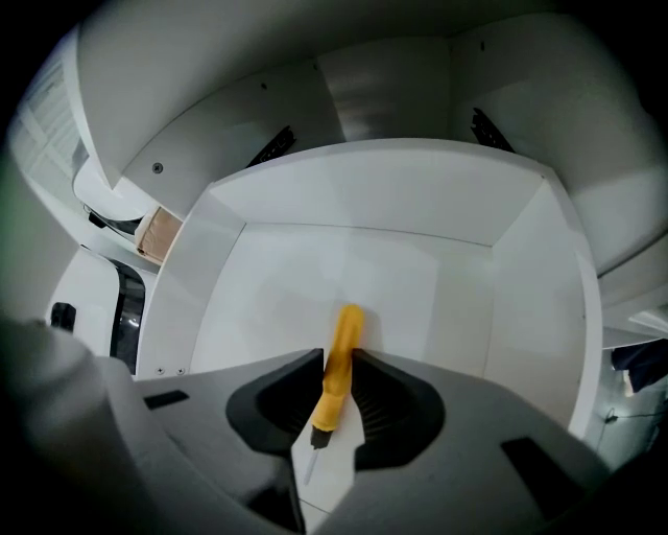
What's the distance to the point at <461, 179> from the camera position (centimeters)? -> around 6.6 cm
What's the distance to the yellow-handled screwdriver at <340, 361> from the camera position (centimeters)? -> around 11.2 cm
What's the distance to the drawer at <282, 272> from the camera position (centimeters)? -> around 16.9 cm
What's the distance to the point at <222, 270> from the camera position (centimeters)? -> around 21.0 cm
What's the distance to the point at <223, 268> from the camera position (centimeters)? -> around 21.1 cm
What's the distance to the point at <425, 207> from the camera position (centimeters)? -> around 9.6 cm
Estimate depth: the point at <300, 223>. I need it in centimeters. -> around 17.9 cm
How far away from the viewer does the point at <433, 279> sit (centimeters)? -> around 11.4 cm
